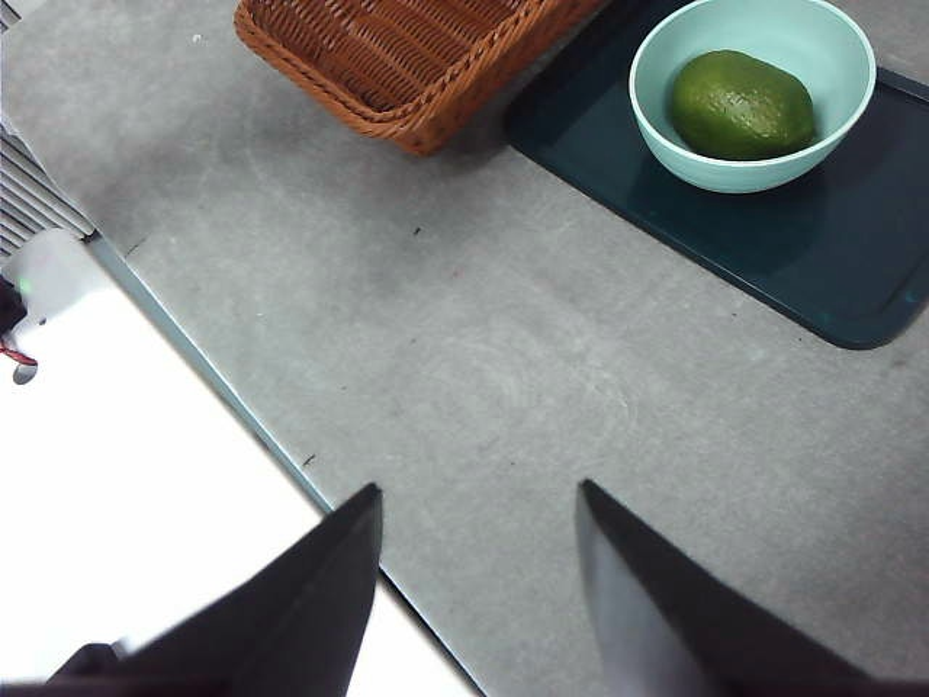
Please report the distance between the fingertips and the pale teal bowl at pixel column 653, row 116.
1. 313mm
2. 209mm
1.
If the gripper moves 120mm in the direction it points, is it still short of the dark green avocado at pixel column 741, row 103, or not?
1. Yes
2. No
1.
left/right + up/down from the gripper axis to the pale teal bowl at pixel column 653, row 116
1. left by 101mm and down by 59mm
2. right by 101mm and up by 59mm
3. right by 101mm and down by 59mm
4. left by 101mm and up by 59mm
2.
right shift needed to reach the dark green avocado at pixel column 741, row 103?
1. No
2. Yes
2.
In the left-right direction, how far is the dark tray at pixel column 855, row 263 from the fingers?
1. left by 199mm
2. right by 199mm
2.
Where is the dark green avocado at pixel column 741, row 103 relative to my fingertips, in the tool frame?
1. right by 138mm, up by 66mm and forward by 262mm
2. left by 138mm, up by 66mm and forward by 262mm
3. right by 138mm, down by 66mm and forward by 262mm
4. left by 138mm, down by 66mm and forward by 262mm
1.
